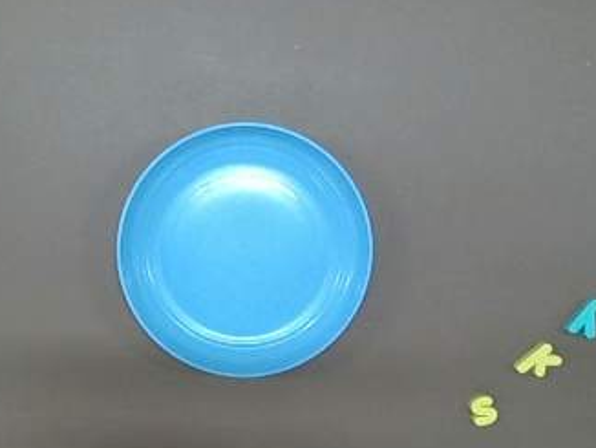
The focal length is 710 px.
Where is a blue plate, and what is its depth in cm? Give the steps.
Pixel: (245, 234)
Opposite edges: (117, 249), (372, 249)
Span in the image = 372 - 117 = 255 px
True span ≈ 19.7 cm
Depth = focal length * true span / span in the image = 710 * 19.7 / 255 = 54.9 cm
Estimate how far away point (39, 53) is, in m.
0.555
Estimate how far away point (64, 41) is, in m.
0.554
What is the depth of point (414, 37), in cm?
55.4
